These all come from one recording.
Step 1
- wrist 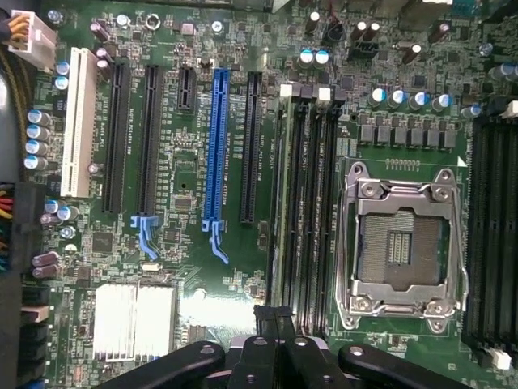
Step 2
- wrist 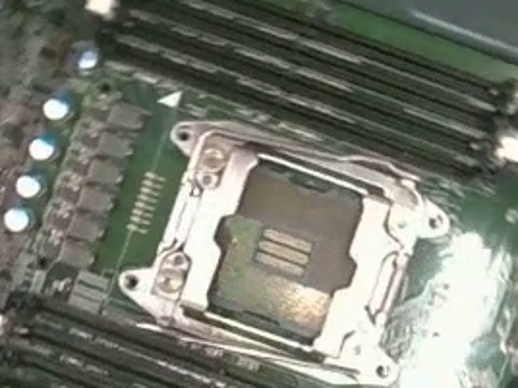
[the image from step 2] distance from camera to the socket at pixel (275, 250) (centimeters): 27.0
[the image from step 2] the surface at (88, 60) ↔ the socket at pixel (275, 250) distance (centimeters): 9.3
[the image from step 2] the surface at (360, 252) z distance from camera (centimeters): 27.1
